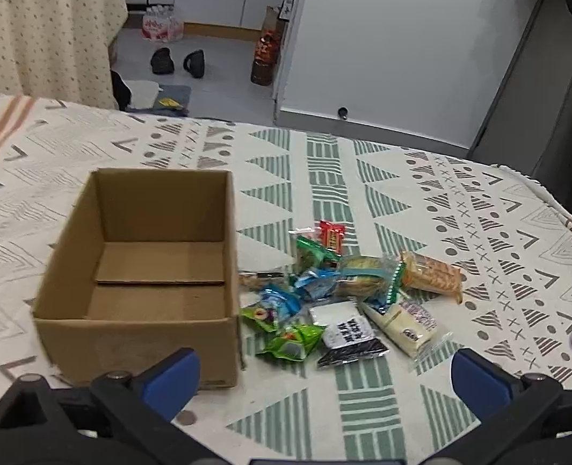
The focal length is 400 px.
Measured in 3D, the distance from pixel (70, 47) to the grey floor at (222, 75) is one hundred thirty-six centimetres.
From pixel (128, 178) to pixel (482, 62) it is one hundred sixty-one centimetres.
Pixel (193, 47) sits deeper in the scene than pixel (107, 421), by two hundred twenty-two centimetres.
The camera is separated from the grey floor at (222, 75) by two hundred two centimetres.
